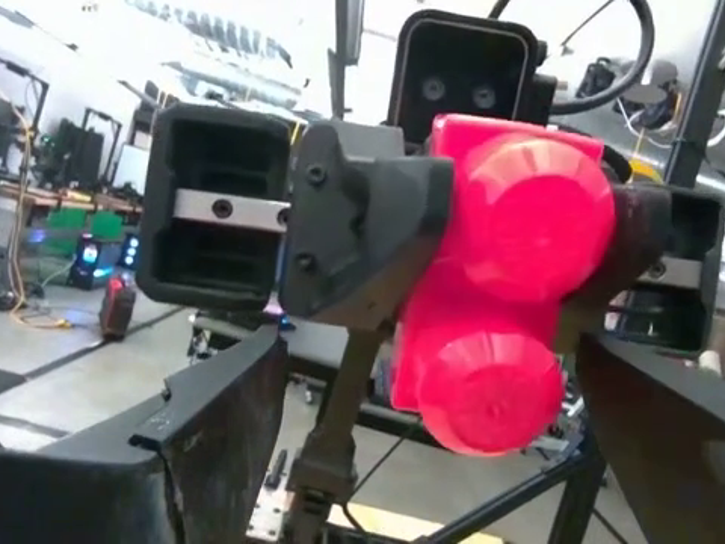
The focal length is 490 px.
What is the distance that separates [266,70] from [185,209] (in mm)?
5066

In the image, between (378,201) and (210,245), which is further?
(210,245)

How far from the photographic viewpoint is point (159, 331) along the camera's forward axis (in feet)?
14.485

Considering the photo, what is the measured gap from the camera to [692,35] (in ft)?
8.206

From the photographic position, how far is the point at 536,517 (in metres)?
1.920

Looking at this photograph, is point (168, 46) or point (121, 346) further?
point (168, 46)

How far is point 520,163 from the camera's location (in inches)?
3.14

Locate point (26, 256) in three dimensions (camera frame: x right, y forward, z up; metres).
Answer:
(-3.110, 4.691, 0.146)

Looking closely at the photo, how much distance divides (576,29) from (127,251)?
184.51 inches

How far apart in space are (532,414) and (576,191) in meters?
0.041

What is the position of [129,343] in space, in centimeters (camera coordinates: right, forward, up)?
(-181.5, 390.9, -56.1)

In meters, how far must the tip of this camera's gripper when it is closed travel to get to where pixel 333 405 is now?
0.529

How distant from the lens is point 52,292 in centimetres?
461.7

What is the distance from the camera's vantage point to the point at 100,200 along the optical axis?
511.3 centimetres

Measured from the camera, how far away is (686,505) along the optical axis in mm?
72

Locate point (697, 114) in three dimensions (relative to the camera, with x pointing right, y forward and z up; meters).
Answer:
(0.455, 0.636, 0.215)

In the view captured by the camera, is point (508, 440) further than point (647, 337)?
No

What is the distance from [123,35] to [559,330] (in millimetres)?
5853

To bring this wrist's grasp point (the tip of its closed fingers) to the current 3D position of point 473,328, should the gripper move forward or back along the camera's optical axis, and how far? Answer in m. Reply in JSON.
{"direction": "back", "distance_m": 0.020}

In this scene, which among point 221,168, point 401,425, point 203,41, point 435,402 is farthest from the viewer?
point 203,41

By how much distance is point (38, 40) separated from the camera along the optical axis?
4.754 m

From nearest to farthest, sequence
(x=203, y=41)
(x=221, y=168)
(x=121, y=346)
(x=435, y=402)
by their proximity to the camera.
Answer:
(x=435, y=402), (x=221, y=168), (x=121, y=346), (x=203, y=41)

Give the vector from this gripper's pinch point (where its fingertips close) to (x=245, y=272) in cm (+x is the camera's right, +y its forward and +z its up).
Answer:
(-5.4, 5.1, 2.0)

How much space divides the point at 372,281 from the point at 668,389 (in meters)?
0.055

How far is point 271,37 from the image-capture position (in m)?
4.420

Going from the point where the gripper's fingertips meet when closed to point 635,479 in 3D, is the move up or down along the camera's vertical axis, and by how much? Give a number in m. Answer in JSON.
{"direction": "down", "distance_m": 0.018}

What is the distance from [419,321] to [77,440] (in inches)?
2.29
